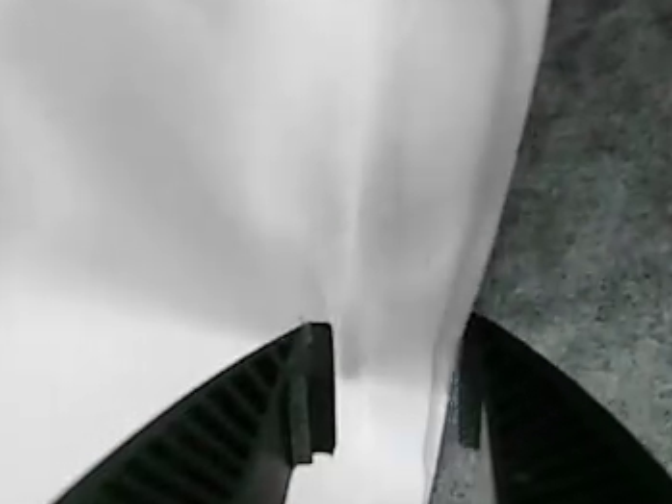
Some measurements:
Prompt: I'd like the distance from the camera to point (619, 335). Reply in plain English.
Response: 13.2 cm.

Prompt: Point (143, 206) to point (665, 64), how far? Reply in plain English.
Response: About 7.3 cm apart.

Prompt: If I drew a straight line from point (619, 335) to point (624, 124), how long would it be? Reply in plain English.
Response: It comes to 3.4 cm.

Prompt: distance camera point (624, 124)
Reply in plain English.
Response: Close to 11.6 cm.

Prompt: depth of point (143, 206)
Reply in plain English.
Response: 12.3 cm or so.

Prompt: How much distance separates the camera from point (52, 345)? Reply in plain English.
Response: I'd estimate 13.6 cm.

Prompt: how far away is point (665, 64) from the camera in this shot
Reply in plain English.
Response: Roughly 11.2 cm.

